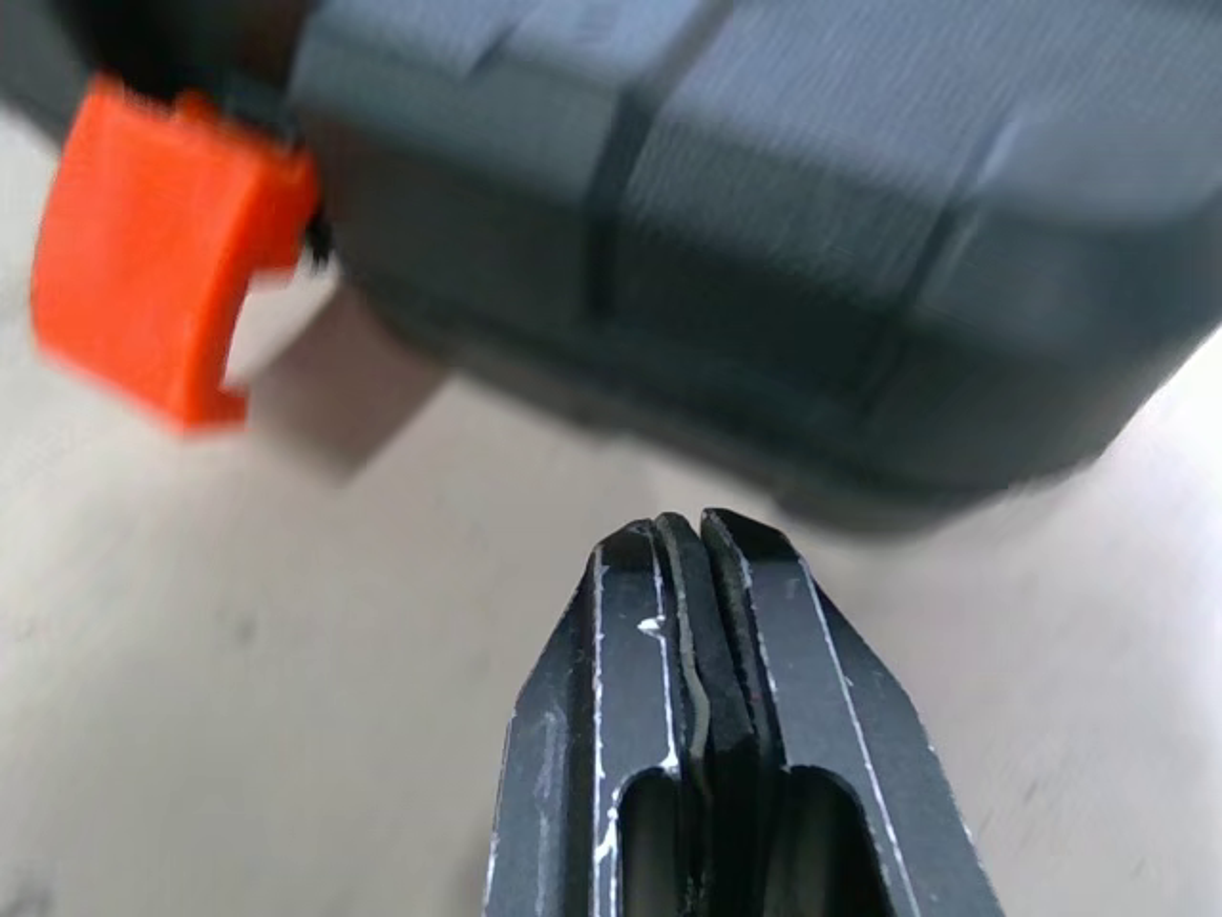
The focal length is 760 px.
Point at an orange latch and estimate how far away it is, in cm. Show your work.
Location: (176, 201)
Edge pixels: (47, 213), (247, 284)
Size in pixels = sqrt((247 - 47)^2 + (284 - 213)^2) = 212 px
Physical size ≈ 2.6 cm
Depth = focal length * physical size / size in pixels = 760 * 2.6 / 212 = 9.3 cm
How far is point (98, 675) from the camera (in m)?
0.109
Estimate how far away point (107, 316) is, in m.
0.094
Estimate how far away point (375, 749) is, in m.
0.105
